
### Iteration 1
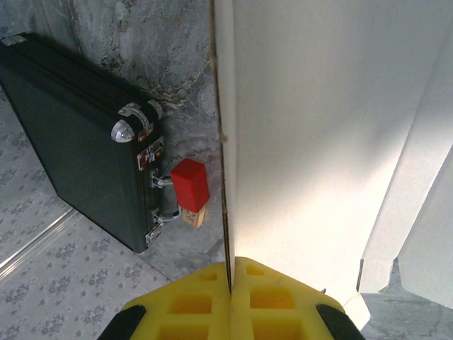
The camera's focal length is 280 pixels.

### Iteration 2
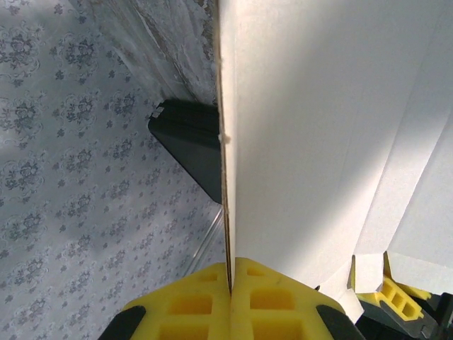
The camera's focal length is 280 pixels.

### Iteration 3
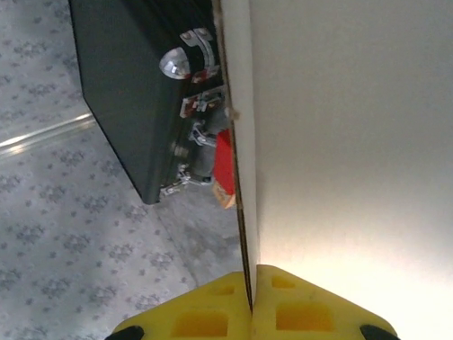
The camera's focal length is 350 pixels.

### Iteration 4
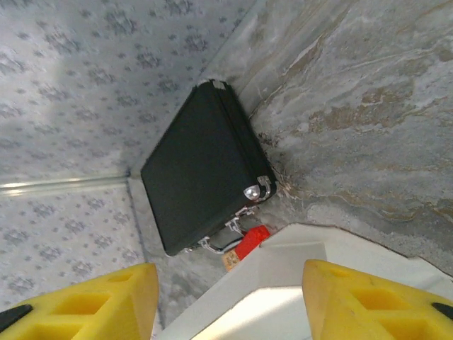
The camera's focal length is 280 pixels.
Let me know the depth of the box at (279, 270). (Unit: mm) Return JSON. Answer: {"estimate_mm": 142}
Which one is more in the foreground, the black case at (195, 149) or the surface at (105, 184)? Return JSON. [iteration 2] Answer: {"estimate": "black case at (195, 149)"}
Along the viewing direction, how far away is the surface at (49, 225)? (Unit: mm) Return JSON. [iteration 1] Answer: {"estimate_mm": 732}
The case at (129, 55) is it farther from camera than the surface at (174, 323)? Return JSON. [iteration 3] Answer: {"estimate": true}
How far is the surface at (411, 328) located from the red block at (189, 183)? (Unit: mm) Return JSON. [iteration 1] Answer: {"estimate_mm": 302}
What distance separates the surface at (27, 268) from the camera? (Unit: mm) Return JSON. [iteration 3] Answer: {"estimate_mm": 691}
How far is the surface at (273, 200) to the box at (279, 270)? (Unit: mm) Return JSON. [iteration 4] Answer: {"estimate_mm": 275}
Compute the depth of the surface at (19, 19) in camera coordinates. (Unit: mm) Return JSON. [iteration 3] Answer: {"estimate_mm": 491}
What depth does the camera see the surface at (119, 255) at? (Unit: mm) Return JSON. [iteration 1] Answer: {"estimate_mm": 755}
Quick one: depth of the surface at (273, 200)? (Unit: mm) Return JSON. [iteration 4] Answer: {"estimate_mm": 414}
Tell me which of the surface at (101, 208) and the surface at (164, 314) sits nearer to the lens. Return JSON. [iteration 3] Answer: {"estimate": "surface at (164, 314)"}
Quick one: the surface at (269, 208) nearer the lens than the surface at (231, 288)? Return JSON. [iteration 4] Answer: {"estimate": false}
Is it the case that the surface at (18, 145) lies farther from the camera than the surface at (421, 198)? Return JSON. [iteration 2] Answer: {"estimate": true}
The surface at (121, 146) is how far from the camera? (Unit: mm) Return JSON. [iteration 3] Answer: {"estimate_mm": 452}
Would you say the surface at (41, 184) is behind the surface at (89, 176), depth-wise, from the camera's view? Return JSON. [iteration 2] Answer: {"estimate": false}
